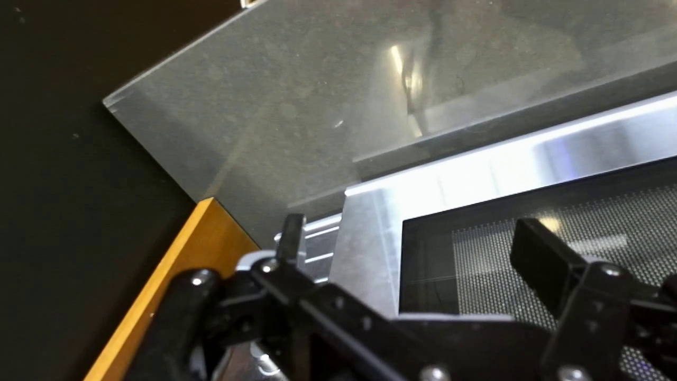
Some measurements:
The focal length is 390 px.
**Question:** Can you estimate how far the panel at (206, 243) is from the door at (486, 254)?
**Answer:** 9.8 inches

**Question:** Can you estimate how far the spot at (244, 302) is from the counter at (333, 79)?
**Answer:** 7.9 inches

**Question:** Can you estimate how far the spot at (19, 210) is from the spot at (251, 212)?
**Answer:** 6.9 inches

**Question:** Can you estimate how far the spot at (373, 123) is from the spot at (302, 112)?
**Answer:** 2.2 inches

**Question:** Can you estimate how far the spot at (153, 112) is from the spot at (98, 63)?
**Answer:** 2.9 inches

